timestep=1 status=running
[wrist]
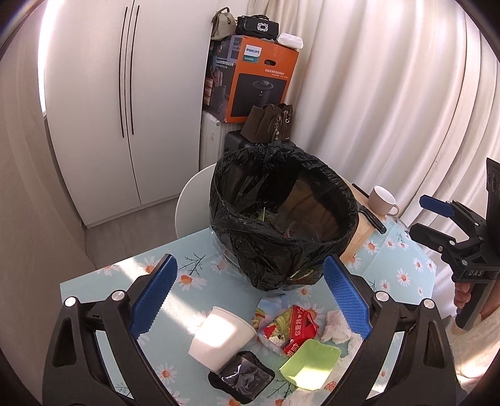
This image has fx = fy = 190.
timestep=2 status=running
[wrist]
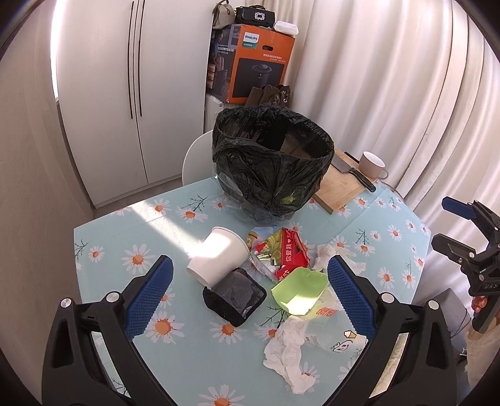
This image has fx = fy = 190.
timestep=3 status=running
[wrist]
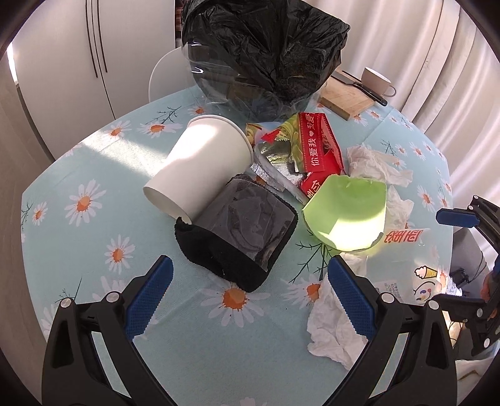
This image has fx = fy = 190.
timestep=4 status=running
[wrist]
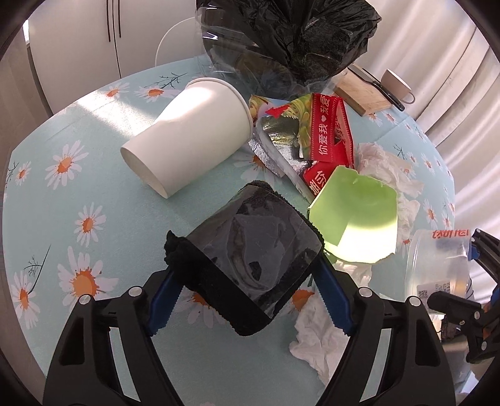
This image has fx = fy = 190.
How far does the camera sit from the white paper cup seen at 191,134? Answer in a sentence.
The range from the camera to the white paper cup seen at 191,134 is 11.7 centimeters.
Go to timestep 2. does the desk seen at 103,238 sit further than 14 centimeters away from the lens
Yep.
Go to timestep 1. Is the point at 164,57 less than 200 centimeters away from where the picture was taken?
Yep.
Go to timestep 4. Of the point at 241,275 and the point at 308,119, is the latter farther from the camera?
Yep.
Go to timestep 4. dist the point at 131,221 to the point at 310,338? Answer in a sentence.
The 3D distance between the point at 131,221 and the point at 310,338 comes to 16.7 centimeters.
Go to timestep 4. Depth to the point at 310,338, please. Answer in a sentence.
Relative to the camera, the point at 310,338 sits at a depth of 11.4 centimeters.
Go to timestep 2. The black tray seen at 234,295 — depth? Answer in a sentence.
From the lens, the black tray seen at 234,295 is about 25.0 centimeters away.
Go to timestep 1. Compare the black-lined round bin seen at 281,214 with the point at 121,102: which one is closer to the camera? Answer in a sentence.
In the depth comparison of the black-lined round bin seen at 281,214 and the point at 121,102, the closer one is the black-lined round bin seen at 281,214.
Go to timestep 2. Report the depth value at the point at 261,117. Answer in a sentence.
The point at 261,117 is at a depth of 43.7 centimeters.
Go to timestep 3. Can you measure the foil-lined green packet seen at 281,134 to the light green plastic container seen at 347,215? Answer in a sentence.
The Euclidean distance from the foil-lined green packet seen at 281,134 to the light green plastic container seen at 347,215 measures 11.1 centimeters.
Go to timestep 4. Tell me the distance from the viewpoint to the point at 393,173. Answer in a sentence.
The point at 393,173 appears at a camera distance of 17.6 centimeters.
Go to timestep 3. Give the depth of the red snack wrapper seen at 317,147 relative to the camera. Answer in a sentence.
The depth of the red snack wrapper seen at 317,147 is 20.8 centimeters.
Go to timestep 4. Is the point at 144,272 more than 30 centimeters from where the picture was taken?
Nope.
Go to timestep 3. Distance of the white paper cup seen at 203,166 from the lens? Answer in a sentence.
The white paper cup seen at 203,166 appears at a camera distance of 14.9 centimeters.
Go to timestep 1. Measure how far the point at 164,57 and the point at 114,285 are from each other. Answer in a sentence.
The direct distance between the point at 164,57 and the point at 114,285 works out to 109.6 centimeters.
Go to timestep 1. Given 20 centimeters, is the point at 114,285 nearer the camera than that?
Nope.
